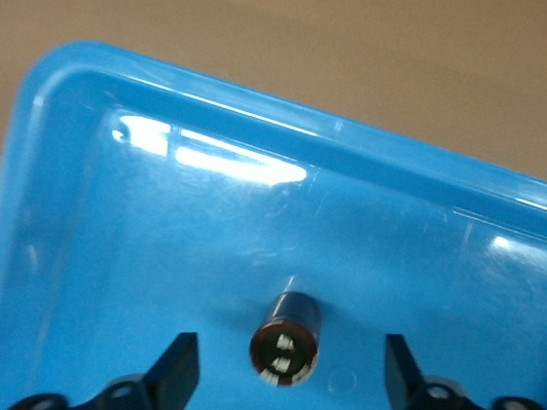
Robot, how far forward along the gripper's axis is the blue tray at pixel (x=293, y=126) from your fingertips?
1.7 cm
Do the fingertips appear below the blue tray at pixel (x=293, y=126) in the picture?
yes
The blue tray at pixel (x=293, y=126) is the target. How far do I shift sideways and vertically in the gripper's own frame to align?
right: 0.1 cm, then up: 10.3 cm
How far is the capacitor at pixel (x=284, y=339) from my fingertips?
1.1 cm
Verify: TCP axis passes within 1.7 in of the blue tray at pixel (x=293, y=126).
no
